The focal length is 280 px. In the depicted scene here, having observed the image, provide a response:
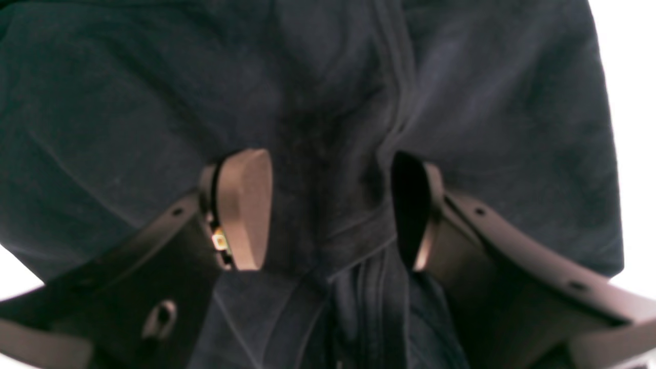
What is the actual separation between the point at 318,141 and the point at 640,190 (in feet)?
0.530

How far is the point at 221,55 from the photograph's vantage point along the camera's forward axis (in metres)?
0.135

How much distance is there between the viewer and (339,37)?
125 millimetres

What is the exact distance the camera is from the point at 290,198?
135 mm

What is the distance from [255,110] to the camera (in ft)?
0.445

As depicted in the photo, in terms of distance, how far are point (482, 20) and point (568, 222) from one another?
0.318 feet

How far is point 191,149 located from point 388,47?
101 millimetres

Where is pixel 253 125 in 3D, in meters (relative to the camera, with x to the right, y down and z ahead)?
(-0.036, -0.029, 0.136)

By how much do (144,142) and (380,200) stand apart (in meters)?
0.115

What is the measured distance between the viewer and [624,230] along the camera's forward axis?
0.424 ft

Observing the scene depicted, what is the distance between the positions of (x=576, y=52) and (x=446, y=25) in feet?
0.184

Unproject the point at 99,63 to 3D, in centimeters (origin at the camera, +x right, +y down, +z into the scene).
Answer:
(-11.3, -6.0, 13.7)

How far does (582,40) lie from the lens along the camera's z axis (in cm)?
12.1

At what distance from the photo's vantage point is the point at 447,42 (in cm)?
12.3

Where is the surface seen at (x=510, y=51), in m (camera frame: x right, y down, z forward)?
(0.079, -0.058, 0.122)

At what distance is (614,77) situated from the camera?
0.135 meters

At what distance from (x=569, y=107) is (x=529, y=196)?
41 mm

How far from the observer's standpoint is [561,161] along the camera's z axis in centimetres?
12.3
